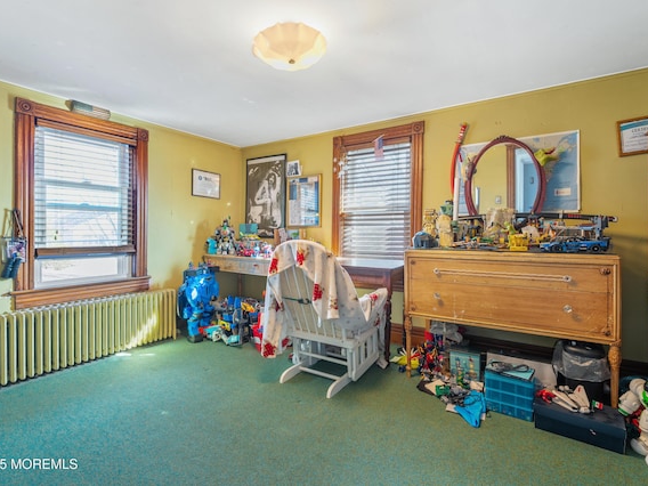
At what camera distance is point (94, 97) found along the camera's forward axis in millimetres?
2863

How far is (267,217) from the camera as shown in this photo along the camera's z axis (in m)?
4.28

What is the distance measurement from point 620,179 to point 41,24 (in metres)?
3.95

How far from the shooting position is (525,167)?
2.65 m

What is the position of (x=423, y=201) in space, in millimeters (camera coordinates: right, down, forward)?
(1005, -417, 3170)

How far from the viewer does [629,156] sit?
7.58 feet

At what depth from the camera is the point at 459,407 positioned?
2051 mm

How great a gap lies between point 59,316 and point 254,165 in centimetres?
269

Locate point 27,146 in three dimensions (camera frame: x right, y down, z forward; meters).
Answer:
(-2.45, -0.80, 2.69)

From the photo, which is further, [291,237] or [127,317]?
[291,237]

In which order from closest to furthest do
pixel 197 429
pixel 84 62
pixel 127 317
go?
pixel 197 429 < pixel 84 62 < pixel 127 317

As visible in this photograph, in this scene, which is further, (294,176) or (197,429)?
(294,176)

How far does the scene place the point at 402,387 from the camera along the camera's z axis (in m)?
2.36

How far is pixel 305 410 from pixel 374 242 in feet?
6.38

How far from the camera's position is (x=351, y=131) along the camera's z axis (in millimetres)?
3586

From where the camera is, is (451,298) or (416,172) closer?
(451,298)

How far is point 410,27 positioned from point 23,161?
314 centimetres

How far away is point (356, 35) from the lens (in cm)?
191

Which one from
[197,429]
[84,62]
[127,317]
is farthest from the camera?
[127,317]

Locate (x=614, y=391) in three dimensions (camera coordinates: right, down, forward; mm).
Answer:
(1728, 886, 1852)

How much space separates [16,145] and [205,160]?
5.79ft

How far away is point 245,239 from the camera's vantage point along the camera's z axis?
4.01m

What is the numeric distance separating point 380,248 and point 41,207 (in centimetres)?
318
